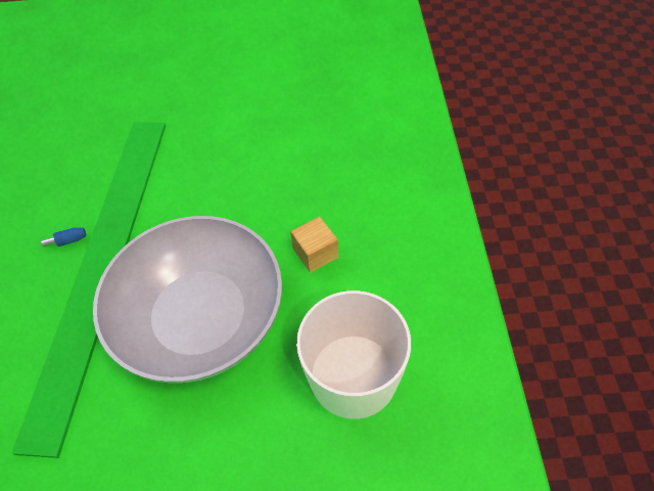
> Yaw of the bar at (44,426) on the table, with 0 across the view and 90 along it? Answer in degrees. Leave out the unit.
86
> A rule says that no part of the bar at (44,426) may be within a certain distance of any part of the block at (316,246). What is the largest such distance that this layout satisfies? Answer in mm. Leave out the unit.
127
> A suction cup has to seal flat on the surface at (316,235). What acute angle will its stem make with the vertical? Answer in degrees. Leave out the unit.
0
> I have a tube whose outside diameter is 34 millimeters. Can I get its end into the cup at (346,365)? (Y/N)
Y.
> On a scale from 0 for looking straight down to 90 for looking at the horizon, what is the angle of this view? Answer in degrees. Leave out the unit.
34
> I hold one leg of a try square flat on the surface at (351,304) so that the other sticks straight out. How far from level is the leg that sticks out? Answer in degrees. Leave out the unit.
4
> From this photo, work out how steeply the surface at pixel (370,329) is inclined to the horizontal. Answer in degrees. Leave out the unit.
84
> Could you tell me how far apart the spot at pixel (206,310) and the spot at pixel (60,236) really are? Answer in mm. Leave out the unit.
132
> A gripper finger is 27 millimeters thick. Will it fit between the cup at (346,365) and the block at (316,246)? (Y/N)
Y.
